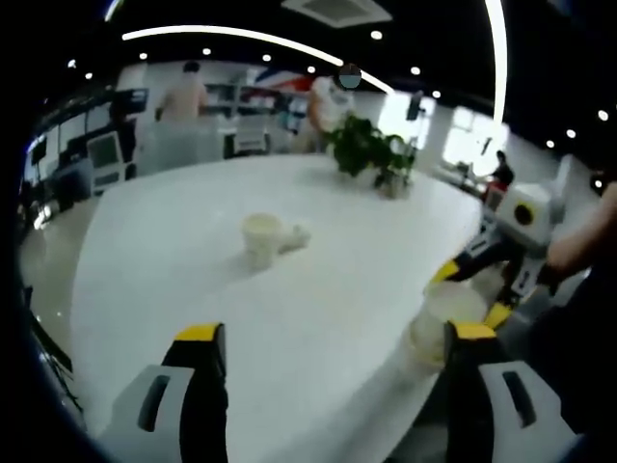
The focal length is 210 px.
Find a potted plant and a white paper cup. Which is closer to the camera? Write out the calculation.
Potted plant: pixel (361, 147), depth ~ 72.7 cm
White paper cup: pixel (262, 229), depth ~ 33.6 cm
Depths: 33.6 < 72.7
Answer: white paper cup
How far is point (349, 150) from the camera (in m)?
0.788
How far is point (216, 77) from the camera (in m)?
3.043
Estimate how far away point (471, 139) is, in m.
3.784
